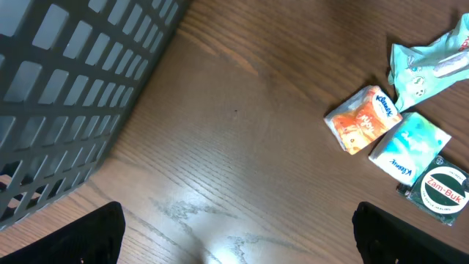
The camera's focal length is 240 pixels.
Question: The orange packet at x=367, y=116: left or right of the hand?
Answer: right

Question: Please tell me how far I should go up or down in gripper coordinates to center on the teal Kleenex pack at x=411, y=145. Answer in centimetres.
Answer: down 6.1 cm

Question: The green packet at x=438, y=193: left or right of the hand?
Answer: right

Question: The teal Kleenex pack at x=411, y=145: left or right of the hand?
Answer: right

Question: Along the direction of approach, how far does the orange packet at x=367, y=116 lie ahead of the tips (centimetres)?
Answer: 18.2 cm

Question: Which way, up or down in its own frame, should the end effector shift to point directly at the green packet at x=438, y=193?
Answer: down

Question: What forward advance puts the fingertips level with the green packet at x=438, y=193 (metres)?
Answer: 0.147 m

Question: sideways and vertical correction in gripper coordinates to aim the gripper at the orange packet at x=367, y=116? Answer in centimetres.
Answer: right 15.1 cm; down 3.0 cm

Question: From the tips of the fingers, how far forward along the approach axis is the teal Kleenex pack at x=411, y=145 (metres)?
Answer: 0.168 m

